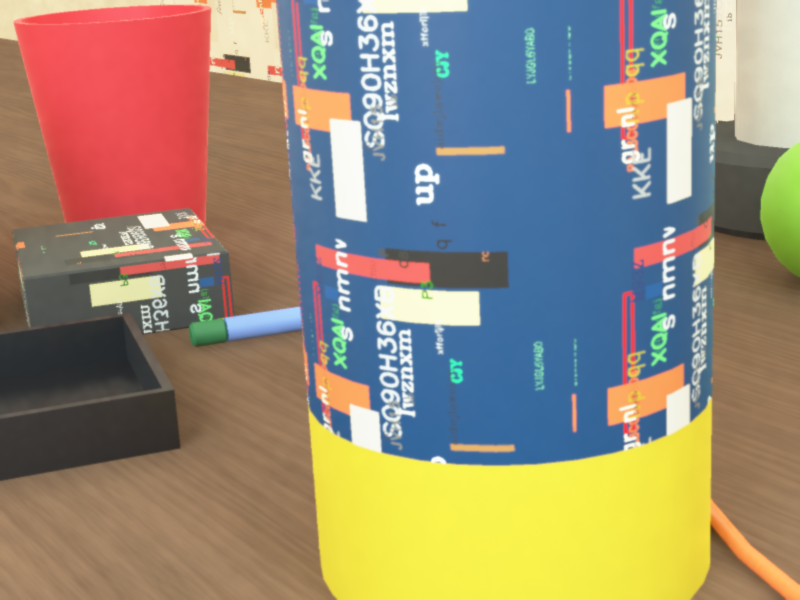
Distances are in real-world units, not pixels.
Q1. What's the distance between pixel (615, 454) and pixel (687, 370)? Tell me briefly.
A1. Looks like 2.3 cm.

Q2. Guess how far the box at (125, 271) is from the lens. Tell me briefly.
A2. It's about 47.4 cm away.

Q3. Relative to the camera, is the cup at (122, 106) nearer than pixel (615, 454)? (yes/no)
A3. No

